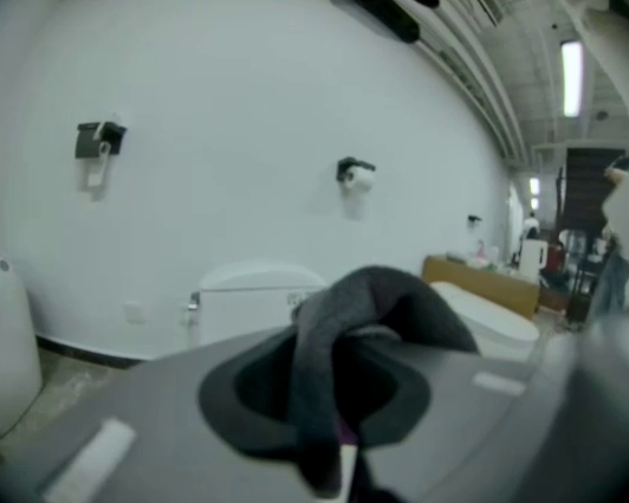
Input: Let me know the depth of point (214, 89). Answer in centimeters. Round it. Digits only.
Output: 49
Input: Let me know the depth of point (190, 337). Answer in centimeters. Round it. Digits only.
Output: 66
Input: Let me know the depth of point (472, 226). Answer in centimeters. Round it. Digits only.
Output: 167
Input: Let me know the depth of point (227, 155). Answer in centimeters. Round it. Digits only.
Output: 59
